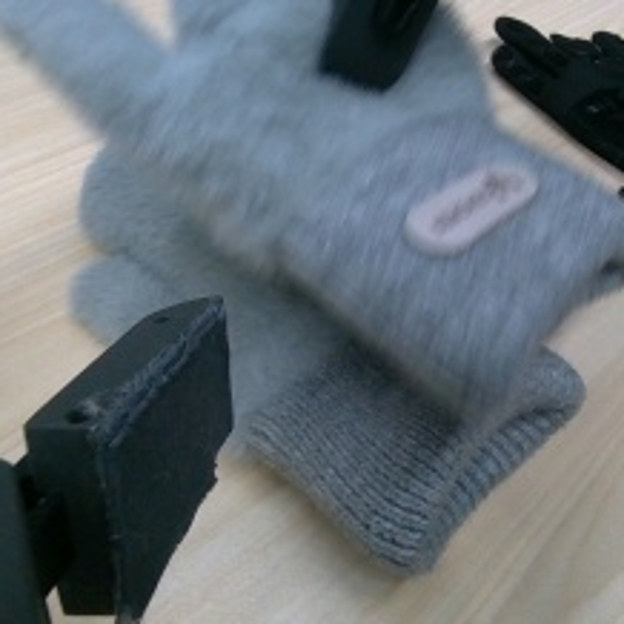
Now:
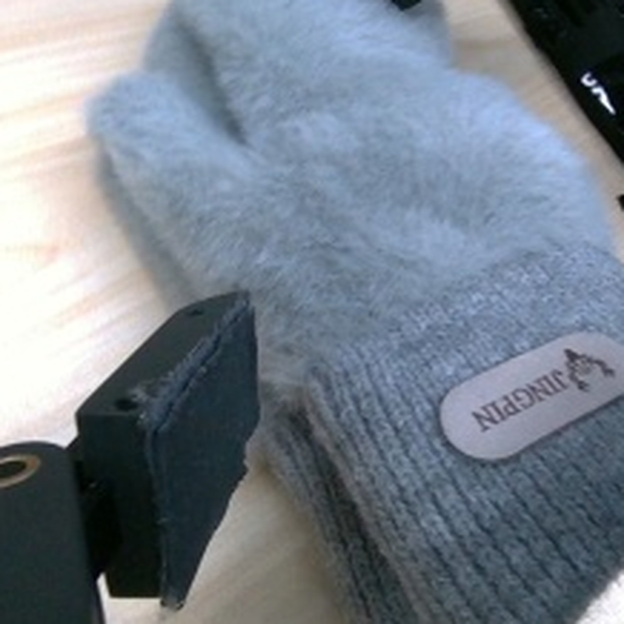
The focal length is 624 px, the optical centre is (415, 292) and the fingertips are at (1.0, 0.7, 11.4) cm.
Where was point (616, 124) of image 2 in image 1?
[603, 140]
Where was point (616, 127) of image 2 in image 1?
[603, 142]
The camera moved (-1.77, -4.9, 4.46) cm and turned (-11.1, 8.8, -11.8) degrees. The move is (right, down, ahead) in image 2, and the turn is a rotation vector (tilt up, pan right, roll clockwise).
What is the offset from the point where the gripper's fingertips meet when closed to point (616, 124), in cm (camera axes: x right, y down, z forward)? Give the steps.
Match in image 1: (603, 140)
Lens distortion: small
Corrected for the turn = (603, 140) rotated by (11.1, -8.8, 11.8) degrees = (551, 47)
Parallax in y = 47 − 124 = -77 px
Pixels from centre = 47 − 292 = -245 px
Depth = (focal length × move down − pixels from centre × move ahead) ÷ parallax = (624 × (-4.9) − (-245) × 4.46) ÷ (-77) = (-3057.6 − (-1092.7)) ÷ (-77) = -1964.9 ÷ (-77) = 25.5 cm
Right of the camera = (x − centre x) × depth ÷ focal length = (616 − 415) × 25.5 ÷ 624 = 8.2 cm
Down from the camera = (y − centre y) × depth ÷ focal length = (124 − 292) × 25.5 ÷ 624 = -6.9 cm
Offset = (right, down, depth) − fingertips = (8.2, -6.9, 25.5) − (1.0, 0.7, 11.4) = (7.2, -7.6, 14.1) cm
Between the fingers? no
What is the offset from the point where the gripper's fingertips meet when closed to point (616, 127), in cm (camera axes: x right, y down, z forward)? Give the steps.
Match in image 1: (603, 142)
Lens distortion: small
Corrected for the turn = (603, 142) rotated by (11.1, -8.8, 11.8) degrees = (550, 50)
Parallax in y = 50 − 127 = -77 px
Pixels from centre = 50 − 292 = -242 px
Depth = (focal length × move down − pixels from centre × move ahead) ÷ parallax = (624 × (-4.9) − (-242) × 4.46) ÷ (-77) = (-3057.6 − (-1079.32)) ÷ (-77) = -1978.28 ÷ (-77) = 25.7 cm
Right of the camera = (x − centre x) × depth ÷ focal length = (616 − 415) × 25.7 ÷ 624 = 8.3 cm
Down from the camera = (y − centre y) × depth ÷ focal length = (127 − 292) × 25.7 ÷ 624 = -6.8 cm
Offset = (right, down, depth) − fingertips = (8.3, -6.8, 25.7) − (1.0, 0.7, 11.4) = (7.3, -7.5, 14.3) cm
Between the fingers? no
